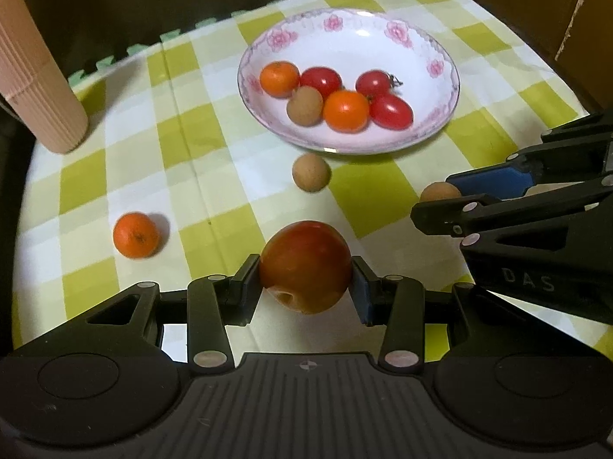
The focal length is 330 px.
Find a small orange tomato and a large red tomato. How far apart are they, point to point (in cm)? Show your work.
Small orange tomato: at (346, 109), depth ≈ 22.5 cm
Large red tomato: at (304, 262), depth ≈ 12.3 cm
Difference across the image ≈ 8.9 cm
Depth difference = 22.5 - 12.3 = 10.2 cm
Distance = √(difference across the image² + depth difference²) = √(8.9² + 10.2²) = 13.5 cm
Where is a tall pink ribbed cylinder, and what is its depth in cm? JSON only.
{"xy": [51, 117], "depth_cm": 21.7}
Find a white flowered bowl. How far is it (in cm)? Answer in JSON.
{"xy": [350, 41], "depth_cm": 29.6}
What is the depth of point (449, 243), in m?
0.205
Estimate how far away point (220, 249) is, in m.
0.209
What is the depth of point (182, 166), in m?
0.244
